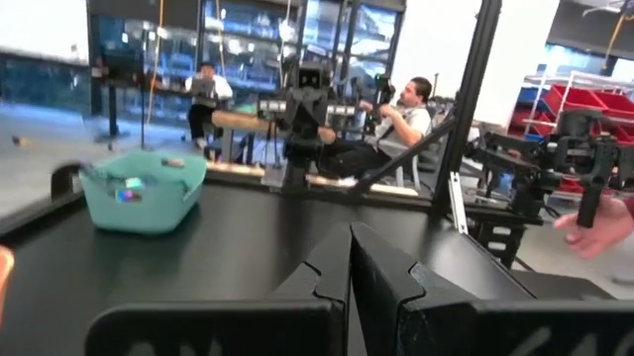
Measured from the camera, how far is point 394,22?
14.386 ft

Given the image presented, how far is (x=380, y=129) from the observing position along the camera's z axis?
2437mm

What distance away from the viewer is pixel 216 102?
12.244ft

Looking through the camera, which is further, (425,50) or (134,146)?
(425,50)

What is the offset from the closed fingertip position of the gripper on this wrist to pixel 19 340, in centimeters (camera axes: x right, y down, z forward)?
(-26.7, 11.7, 16.3)

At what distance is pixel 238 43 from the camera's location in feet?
13.866

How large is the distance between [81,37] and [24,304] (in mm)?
4687

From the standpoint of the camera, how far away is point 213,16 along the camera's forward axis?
13.370 ft

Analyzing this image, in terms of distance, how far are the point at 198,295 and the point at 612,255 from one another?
413.8 centimetres

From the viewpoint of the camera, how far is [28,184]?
247.5 cm

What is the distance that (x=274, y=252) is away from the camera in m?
0.480

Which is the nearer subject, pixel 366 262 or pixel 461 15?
pixel 366 262

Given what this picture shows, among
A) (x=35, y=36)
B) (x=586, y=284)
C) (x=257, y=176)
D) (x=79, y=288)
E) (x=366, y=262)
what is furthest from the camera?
(x=35, y=36)

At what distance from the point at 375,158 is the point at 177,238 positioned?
2247mm

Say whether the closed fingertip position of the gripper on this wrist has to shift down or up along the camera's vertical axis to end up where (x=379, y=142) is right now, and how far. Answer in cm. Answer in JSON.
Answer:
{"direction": "up", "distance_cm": 31.9}

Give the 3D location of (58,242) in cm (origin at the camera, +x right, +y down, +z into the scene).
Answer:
(-34.3, 8.1, 41.6)

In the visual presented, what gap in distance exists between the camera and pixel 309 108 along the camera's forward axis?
0.532m

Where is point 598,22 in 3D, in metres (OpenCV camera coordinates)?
(3.352, -1.919, 3.827)

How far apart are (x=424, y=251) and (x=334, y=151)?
6.917 feet

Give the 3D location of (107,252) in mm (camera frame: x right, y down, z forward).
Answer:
(-276, 92, 412)

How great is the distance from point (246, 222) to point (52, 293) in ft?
0.906

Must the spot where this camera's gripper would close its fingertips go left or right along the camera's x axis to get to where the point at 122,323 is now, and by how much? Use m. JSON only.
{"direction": "left", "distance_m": 0.032}

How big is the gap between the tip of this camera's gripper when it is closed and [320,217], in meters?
0.532

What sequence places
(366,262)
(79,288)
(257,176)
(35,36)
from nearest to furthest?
(366,262) < (79,288) < (257,176) < (35,36)

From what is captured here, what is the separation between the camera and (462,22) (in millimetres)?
4229

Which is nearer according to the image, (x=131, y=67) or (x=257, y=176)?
(x=257, y=176)

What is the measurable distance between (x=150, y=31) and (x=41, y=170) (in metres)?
2.101
